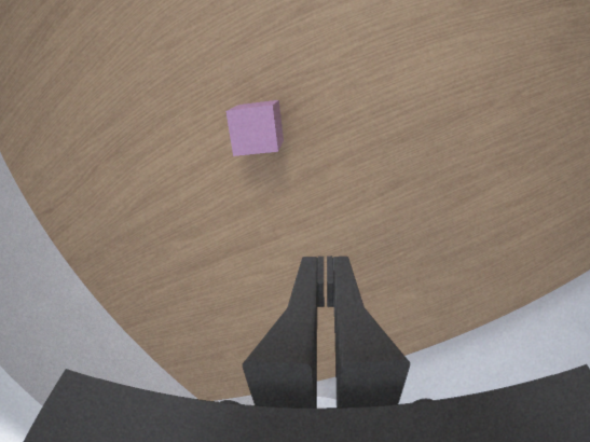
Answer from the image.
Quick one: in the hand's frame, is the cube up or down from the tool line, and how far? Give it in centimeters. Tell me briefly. Move 2.6 cm up.
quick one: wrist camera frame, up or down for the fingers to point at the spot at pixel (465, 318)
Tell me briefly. That's a move down.
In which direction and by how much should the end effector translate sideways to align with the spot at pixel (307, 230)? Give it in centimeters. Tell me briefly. Just about 1.4 cm to the left.
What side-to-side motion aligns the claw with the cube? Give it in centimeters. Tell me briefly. Close to 4.6 cm to the left.
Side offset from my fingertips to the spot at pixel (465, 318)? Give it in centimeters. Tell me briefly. About 16.3 cm to the right, I think.
